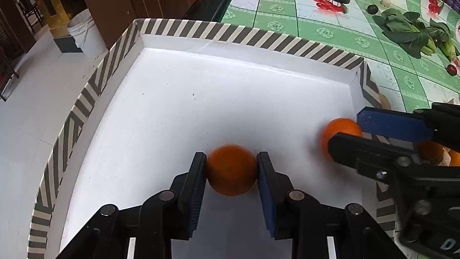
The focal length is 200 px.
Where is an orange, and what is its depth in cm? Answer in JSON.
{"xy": [232, 169], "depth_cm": 10.4}
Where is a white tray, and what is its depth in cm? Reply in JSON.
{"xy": [182, 101], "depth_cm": 15.6}
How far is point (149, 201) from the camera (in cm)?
7.1
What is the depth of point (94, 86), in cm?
12.5
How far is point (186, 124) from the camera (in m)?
0.15
